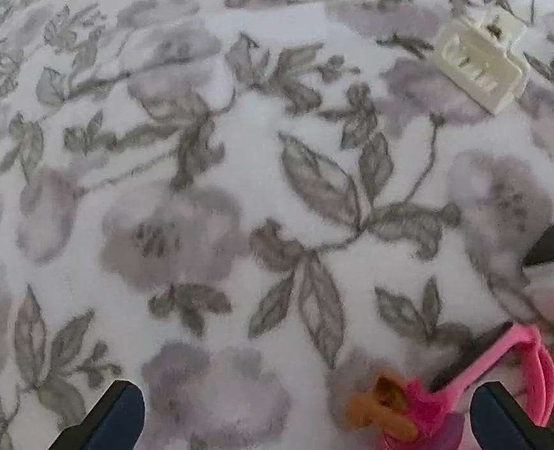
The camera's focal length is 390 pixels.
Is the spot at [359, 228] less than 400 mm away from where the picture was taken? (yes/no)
Yes.

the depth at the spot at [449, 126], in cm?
Relative to the camera, the spot at [449, 126] sits at a depth of 19.3 cm.

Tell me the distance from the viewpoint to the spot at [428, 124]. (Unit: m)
The depth of the spot at [428, 124] is 0.194 m.

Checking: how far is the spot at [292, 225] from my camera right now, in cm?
The camera is separated from the spot at [292, 225] by 17.9 cm.

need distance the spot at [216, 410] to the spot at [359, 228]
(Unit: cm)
The Euclidean distance from the spot at [216, 410] to the spot at [359, 228] measures 10.3 cm.

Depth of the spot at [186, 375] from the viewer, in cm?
The camera sees the spot at [186, 375] at a depth of 15.8 cm.

